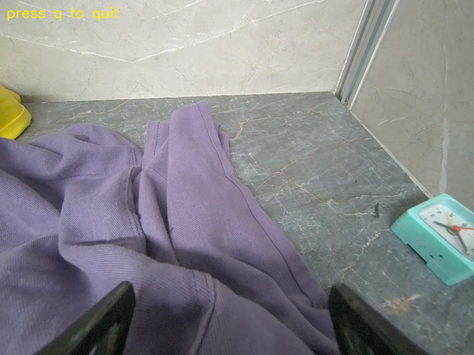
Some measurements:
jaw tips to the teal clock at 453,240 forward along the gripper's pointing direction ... 6.9 cm.
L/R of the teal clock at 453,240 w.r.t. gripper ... Right.
